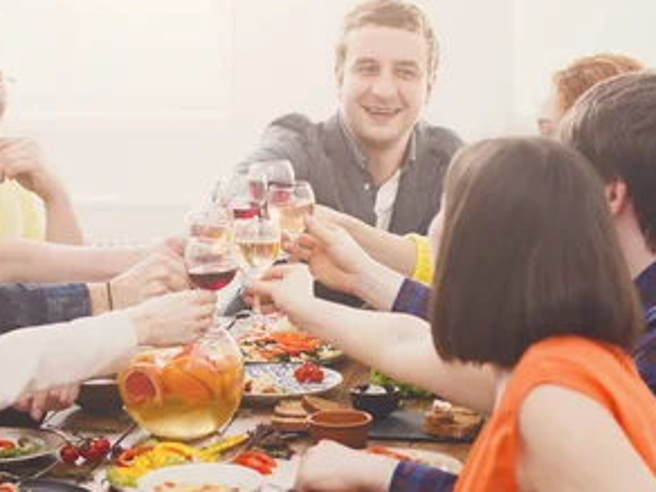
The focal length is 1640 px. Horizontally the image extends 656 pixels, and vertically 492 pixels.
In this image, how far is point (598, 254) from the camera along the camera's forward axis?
1.70 m

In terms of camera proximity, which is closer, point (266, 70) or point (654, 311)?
point (654, 311)

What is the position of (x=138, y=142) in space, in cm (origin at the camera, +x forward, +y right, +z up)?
(499, -58, 31)

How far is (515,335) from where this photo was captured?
5.59 feet

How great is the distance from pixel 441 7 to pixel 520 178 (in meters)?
3.11

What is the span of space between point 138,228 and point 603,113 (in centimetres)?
294

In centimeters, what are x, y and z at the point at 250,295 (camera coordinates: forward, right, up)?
(275, -13, -8)

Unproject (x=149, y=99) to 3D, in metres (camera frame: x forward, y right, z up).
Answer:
(5.11, -0.56, 0.45)

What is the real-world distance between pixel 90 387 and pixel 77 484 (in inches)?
20.5

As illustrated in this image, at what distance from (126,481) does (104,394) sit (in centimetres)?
53

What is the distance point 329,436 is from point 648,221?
56 cm

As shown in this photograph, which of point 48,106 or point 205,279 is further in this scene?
point 48,106

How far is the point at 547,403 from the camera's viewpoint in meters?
1.58

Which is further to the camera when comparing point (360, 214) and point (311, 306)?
point (360, 214)

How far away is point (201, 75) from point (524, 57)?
1.00 meters

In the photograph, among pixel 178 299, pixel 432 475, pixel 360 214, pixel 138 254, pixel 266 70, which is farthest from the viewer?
pixel 266 70

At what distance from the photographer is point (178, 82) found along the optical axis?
16.7ft

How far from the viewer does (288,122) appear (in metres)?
4.19

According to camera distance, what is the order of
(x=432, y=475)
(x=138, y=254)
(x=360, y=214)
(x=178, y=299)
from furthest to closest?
1. (x=360, y=214)
2. (x=138, y=254)
3. (x=178, y=299)
4. (x=432, y=475)

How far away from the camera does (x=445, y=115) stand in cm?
475

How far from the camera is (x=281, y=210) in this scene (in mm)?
2911

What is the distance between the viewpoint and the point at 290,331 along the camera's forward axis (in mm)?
3243

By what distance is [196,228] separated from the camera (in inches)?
94.3
